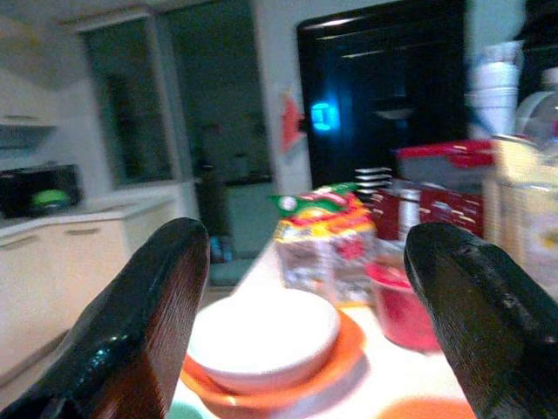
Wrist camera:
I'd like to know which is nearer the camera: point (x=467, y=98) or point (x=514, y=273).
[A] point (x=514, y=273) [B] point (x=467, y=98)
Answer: A
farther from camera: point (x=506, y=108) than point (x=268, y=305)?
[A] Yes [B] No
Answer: A
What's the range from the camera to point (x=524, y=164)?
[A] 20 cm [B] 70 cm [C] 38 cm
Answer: C
